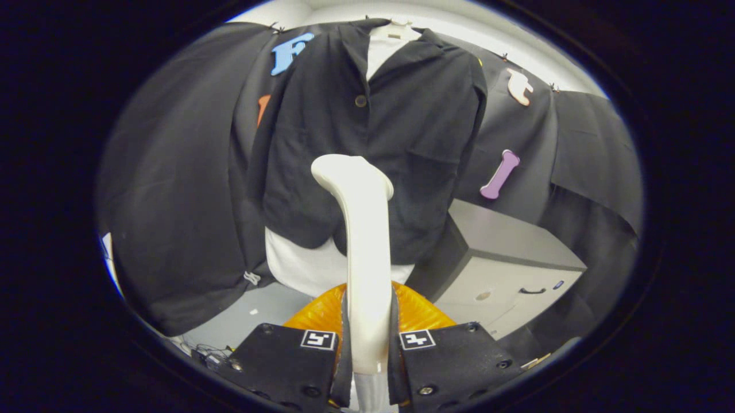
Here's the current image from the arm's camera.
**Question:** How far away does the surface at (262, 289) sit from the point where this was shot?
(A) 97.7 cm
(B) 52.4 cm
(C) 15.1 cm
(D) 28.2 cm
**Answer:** A

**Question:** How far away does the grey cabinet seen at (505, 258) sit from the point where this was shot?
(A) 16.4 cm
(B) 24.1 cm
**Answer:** B

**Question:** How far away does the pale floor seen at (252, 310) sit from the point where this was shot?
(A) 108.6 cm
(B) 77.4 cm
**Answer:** B

